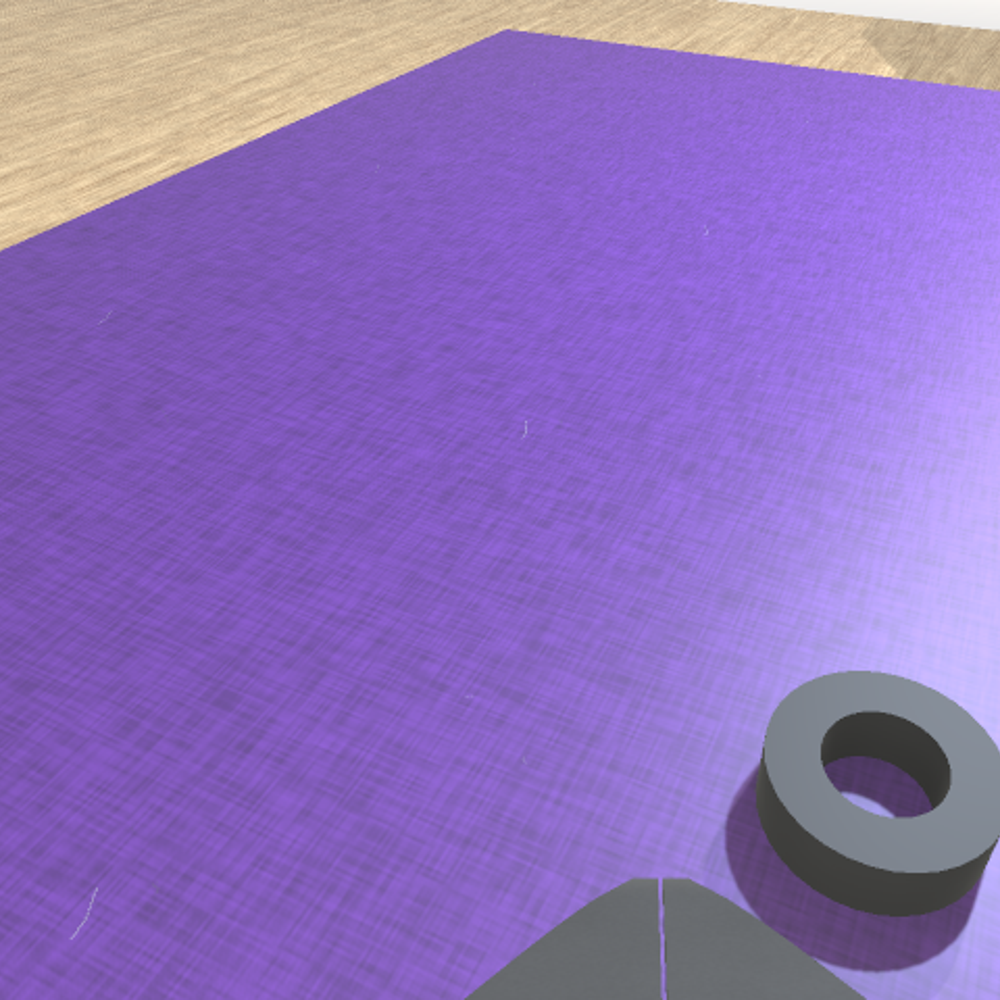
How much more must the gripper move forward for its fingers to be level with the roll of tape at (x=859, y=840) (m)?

0.072

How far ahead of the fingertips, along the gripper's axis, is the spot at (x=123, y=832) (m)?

0.085

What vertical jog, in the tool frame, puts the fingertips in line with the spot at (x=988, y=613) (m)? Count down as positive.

-0.004

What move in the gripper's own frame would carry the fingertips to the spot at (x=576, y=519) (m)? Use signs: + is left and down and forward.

(0.027, -0.029, 0.198)

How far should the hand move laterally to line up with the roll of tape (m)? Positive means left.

-0.048

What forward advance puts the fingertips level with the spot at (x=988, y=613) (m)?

0.166

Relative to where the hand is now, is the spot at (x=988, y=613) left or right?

right

